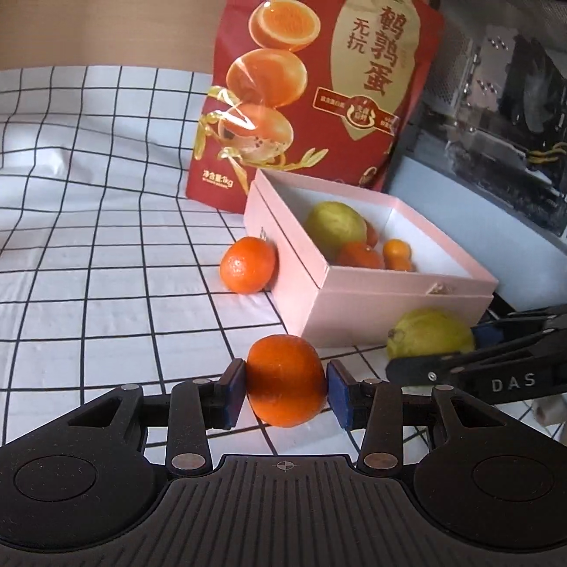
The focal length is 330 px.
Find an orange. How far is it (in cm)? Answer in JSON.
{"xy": [286, 380], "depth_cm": 12.8}
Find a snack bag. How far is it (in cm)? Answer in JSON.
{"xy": [315, 87], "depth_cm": 31.0}
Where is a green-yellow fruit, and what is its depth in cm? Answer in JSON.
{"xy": [425, 331], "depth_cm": 19.1}
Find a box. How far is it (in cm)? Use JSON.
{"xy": [330, 305], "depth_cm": 20.6}
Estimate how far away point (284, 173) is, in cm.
34.5
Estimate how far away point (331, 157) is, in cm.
35.7
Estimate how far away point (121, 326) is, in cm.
19.5
